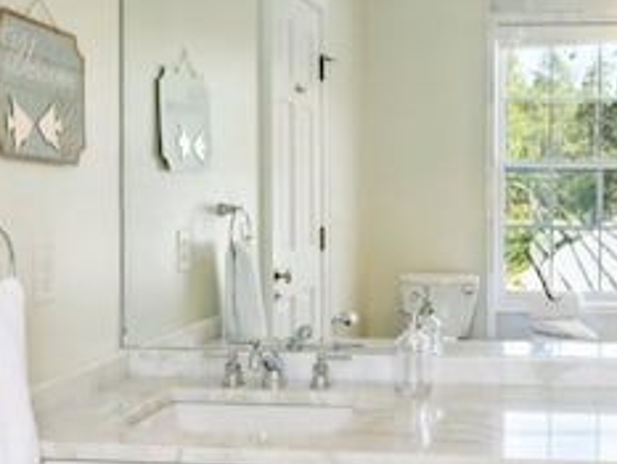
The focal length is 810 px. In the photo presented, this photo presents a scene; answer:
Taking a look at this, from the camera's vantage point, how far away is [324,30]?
227 cm

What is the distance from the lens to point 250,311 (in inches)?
86.6

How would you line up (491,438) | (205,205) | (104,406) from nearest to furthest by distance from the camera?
(491,438) → (104,406) → (205,205)

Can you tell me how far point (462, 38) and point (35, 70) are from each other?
3.38 feet

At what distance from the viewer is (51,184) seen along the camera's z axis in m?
1.88

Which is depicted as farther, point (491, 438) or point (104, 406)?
point (104, 406)

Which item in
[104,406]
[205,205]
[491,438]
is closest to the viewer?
[491,438]

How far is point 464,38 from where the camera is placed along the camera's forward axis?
6.96 ft

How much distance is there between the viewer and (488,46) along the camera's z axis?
208 cm

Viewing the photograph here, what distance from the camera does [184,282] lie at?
2224 millimetres

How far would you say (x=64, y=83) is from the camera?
1.90 metres

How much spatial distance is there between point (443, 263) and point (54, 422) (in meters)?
0.96

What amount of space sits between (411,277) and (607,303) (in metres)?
0.52

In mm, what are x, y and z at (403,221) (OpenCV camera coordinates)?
(261, -29, 2151)

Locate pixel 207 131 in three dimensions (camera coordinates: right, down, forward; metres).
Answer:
(-0.25, -0.27, 2.25)

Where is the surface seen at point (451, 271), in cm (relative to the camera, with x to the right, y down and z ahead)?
(38, 10, 210)

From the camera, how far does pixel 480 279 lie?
206 cm

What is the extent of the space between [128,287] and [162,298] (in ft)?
0.29

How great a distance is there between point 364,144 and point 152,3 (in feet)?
2.14

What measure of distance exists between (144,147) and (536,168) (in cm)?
101

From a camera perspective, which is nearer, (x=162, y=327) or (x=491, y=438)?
(x=491, y=438)

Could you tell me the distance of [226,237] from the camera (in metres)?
2.25
